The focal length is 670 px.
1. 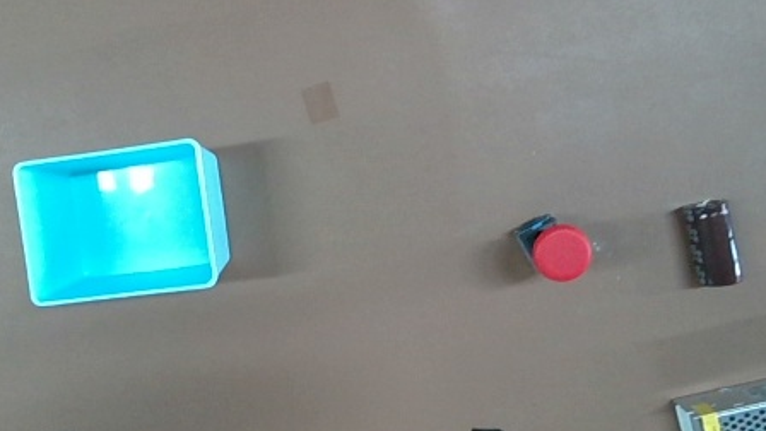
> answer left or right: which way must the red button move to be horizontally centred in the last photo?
left
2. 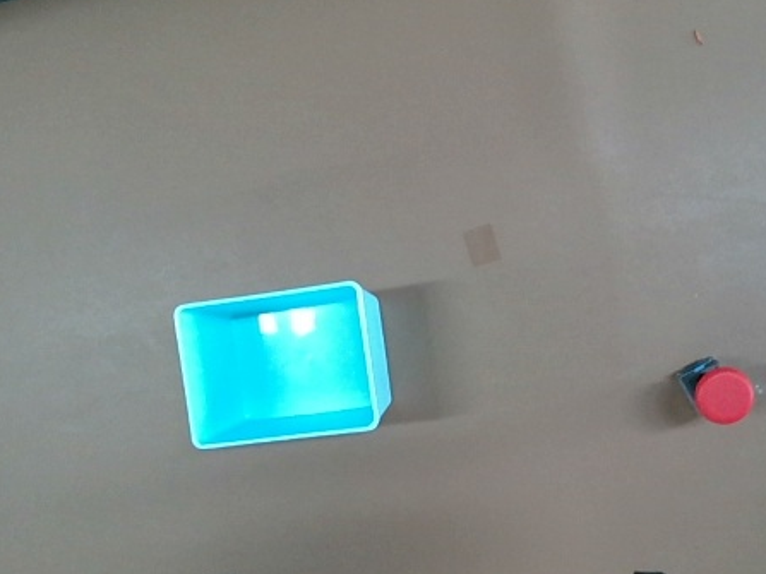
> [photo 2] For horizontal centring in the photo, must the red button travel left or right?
left
